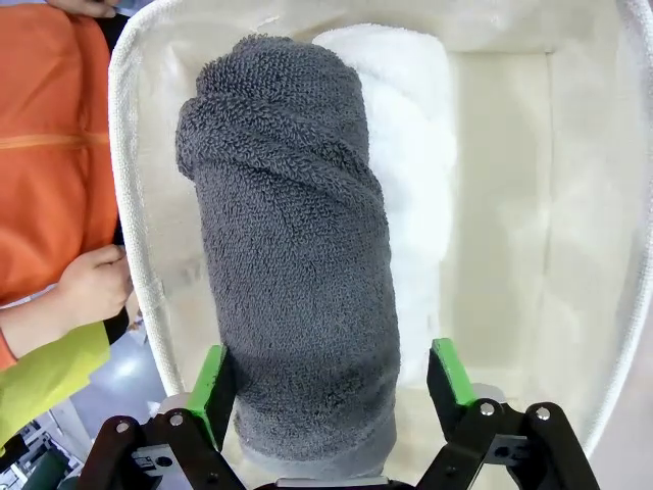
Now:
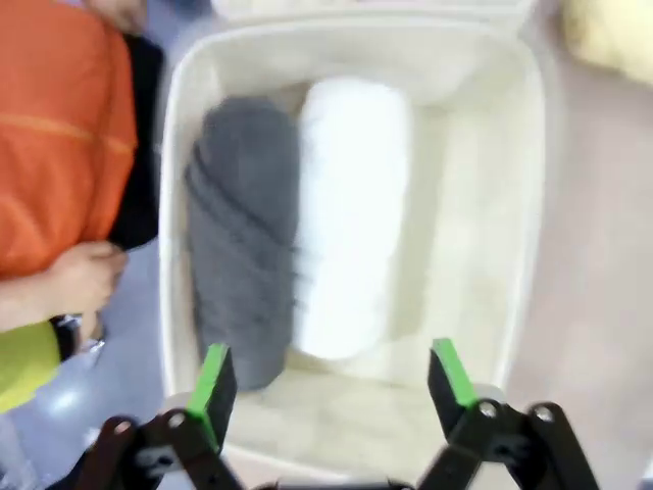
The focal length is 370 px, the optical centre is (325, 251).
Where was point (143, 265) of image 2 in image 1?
hidden
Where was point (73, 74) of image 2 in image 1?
[37, 76]
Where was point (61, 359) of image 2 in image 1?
[110, 343]
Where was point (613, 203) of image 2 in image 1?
out of view
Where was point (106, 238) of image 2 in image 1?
[112, 241]
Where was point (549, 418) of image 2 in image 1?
on the gripper
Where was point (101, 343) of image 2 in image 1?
hidden
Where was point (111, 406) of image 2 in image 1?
hidden
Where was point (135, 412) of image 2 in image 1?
hidden
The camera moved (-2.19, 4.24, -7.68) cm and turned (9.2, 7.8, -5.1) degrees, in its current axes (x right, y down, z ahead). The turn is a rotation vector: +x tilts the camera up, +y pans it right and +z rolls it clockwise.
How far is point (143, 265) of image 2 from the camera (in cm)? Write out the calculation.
In image 1: hidden, so can't triangulate
Estimated depth ≈ 139.1 cm
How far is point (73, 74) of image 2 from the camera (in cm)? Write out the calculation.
In image 1: (37, 76)
Lens distortion: too large to triangulate
Estimated depth ≈ 33.0 cm
